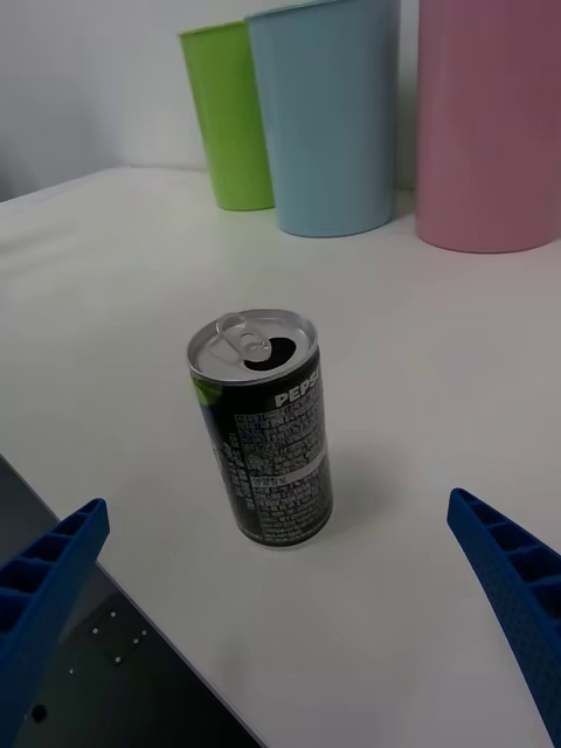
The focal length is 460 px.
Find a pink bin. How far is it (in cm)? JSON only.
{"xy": [490, 110], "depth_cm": 37.7}
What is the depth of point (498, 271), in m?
0.42
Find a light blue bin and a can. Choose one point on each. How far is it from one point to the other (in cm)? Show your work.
Light blue bin: at (327, 91), depth ≈ 44.8 cm
Can: at (260, 393), depth ≈ 16.3 cm
Offset across the image ≈ 29.3 cm
Depth offset = 44.8 - 16.3 = 28.5 cm
Distance = √(offset across the image² + depth offset²) = √(29.3² + 28.5²) = 40.9 cm
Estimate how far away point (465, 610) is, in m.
0.18
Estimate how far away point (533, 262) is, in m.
0.42
